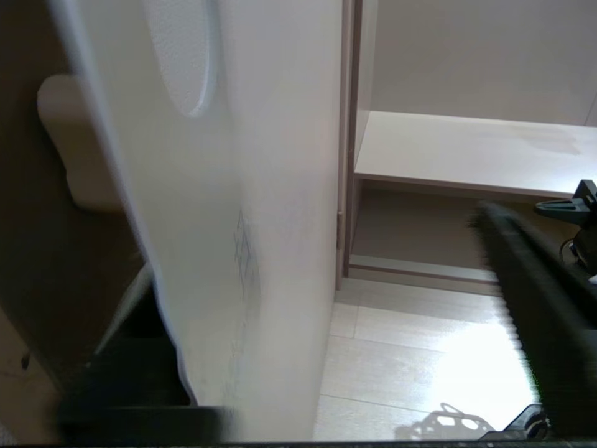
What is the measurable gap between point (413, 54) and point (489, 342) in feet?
3.159

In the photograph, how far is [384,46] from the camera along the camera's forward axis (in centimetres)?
138.9

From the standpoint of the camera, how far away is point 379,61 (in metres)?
1.421

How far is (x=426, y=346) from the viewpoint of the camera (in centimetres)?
115.4

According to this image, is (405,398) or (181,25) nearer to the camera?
(181,25)

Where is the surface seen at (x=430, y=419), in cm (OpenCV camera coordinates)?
(32.9, 48.9, 99.0)

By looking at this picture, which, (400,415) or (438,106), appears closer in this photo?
(400,415)

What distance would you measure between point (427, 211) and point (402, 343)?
2.016ft

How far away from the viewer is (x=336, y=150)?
1.000m

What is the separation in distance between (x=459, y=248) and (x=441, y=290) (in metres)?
0.200

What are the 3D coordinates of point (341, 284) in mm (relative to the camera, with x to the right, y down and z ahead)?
(139, 198, 1337)

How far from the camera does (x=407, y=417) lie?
997mm

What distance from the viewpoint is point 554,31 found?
1.189 m

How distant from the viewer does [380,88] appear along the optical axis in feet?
4.863

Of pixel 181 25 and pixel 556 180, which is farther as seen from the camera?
pixel 556 180

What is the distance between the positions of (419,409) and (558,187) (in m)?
0.706

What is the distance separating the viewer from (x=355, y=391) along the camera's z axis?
1065 millimetres
